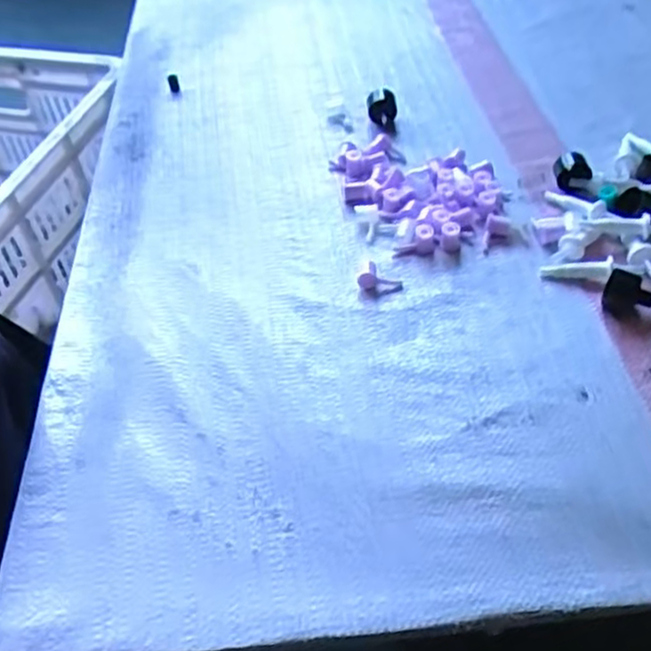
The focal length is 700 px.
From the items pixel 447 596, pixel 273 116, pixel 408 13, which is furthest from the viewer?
pixel 408 13

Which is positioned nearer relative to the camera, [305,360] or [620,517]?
[620,517]

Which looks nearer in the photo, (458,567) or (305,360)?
(458,567)

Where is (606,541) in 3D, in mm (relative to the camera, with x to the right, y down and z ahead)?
(169, 129, 423)

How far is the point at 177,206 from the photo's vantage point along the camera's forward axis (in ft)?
2.189

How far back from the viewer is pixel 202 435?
1.637ft

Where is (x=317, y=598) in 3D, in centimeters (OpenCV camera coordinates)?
(-0.5, 16.2, 41.8)

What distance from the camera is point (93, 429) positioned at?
1.672 feet

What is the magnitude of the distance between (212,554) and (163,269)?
268mm

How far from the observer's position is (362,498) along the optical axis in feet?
1.496

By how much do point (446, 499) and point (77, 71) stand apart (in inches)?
29.24

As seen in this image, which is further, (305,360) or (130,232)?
(130,232)

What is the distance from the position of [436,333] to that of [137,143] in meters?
0.396

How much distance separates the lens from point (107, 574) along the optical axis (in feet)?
1.438

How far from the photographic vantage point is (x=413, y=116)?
738 mm

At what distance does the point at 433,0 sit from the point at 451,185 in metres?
0.396

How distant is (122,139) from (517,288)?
445 millimetres

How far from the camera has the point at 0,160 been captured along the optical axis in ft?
3.580

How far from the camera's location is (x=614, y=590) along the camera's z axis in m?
0.403

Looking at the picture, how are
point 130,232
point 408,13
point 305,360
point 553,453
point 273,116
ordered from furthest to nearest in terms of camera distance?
1. point 408,13
2. point 273,116
3. point 130,232
4. point 305,360
5. point 553,453

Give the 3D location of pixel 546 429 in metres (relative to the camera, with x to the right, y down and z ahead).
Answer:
(0.150, 0.071, 0.478)

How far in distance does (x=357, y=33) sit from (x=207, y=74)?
0.616 ft

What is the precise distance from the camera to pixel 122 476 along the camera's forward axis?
0.484 m
